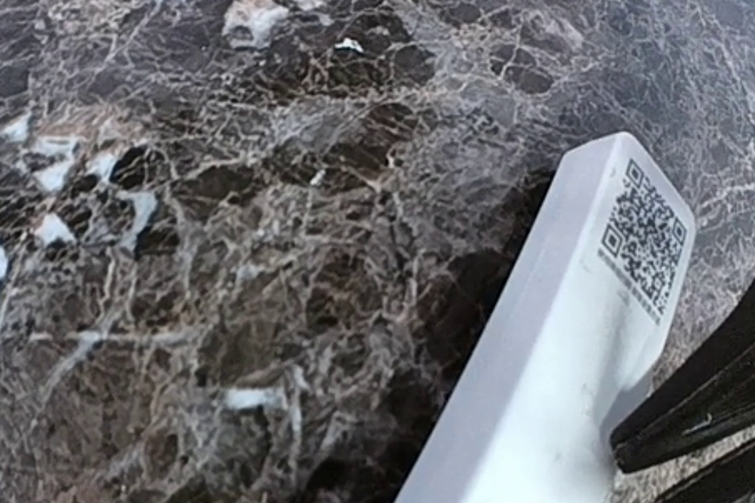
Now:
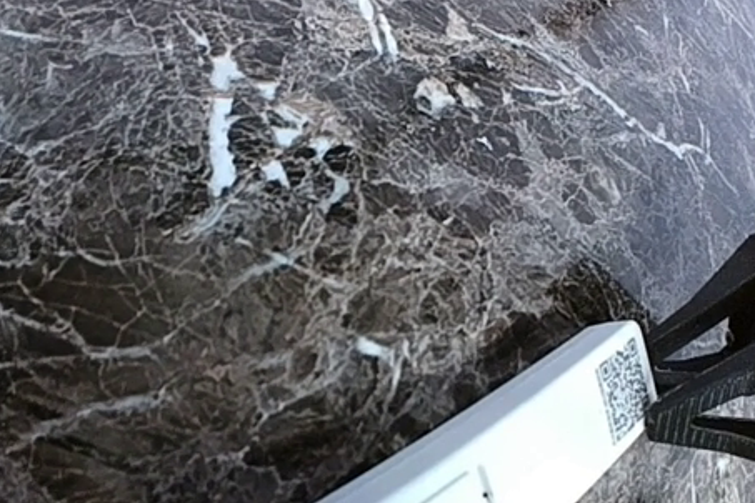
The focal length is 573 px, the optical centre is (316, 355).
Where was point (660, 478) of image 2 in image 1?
hidden
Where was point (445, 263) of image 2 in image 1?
[330, 238]
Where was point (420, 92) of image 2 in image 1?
[232, 22]
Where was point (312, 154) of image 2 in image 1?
[94, 181]
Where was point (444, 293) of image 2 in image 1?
[338, 280]
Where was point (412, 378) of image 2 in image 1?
[321, 412]
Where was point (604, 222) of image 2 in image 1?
[567, 79]
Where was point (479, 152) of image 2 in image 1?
[343, 62]
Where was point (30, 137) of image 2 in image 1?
out of view
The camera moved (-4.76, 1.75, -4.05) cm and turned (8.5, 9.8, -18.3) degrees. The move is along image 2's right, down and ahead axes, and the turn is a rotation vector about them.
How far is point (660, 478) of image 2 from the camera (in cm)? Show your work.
Match in image 1: hidden, so can't triangulate
Depth ≈ 20.1 cm
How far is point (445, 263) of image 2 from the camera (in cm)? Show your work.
Match in image 1: (330, 238)
Lens distortion: small
Without the rotation = (330, 238) rotated by (-8.5, -9.8, 18.3) degrees = (256, 318)
Disparity in x = 256 − 445 = -189 px
Pixels from centre = 256 − 316 = -60 px
Depth = (focal length × move right − pixels from centre × move ahead) / disparity = (573 × (-4.76) − (-60) × (-4.05)) / (-189) = (-2727.48 − 243) / (-189) = -2970.48 / (-189) = 15.7 cm
